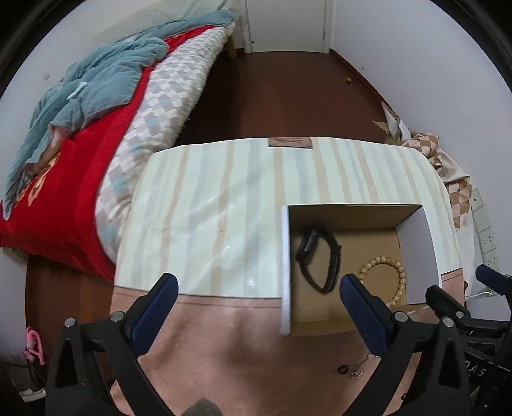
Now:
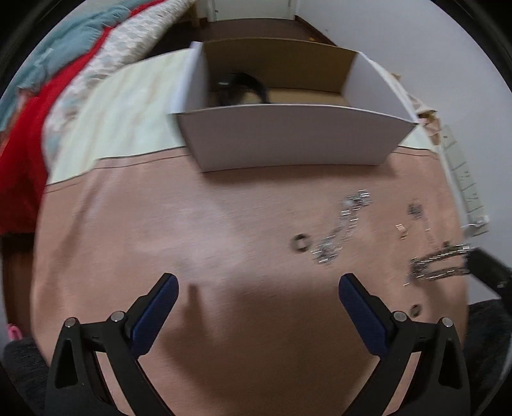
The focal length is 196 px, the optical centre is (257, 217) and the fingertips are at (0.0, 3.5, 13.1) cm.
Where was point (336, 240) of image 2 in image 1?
[364, 365]
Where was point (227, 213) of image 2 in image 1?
[298, 354]
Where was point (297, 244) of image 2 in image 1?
[339, 370]
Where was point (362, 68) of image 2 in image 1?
[418, 224]
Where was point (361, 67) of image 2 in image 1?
[418, 223]
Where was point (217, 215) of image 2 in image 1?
[292, 355]
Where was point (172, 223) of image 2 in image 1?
[260, 358]
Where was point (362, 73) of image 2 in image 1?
[417, 229]
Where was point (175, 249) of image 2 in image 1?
[261, 374]
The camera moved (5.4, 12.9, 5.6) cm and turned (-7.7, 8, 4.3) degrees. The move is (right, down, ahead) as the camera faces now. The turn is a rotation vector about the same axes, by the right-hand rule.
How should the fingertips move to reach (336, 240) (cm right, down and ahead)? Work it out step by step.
In image 1: (364, 365)
Lens distortion: too large to triangulate
Depth ≈ 14.4 cm
Right of the camera ≈ 6.2 cm
Down from the camera ≈ 1.8 cm
From the fingertips = (right, down, depth) - fingertips = (6.2, 1.8, 14.4) - (0.0, 3.5, 13.1) = (6.2, -1.7, 1.3) cm
If I closed now, would that point be between the fingertips? no
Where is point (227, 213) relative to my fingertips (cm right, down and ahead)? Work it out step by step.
In image 1: (298, 354)
Lens distortion: too large to triangulate
Depth ≈ 14.7 cm
Right of the camera = (x - centre x) * depth / focal length = (227 - 257) * 14.7 / 196 = -2.2 cm
Down from the camera = (y - centre y) * depth / focal length = (213 - 217) * 14.7 / 196 = -0.3 cm
From the fingertips = (right, down, depth) - fingertips = (-2.2, -0.3, 14.7) - (0.0, 3.5, 13.1) = (-2.2, -3.8, 1.6) cm
If I closed now, would that point be between the fingertips? no
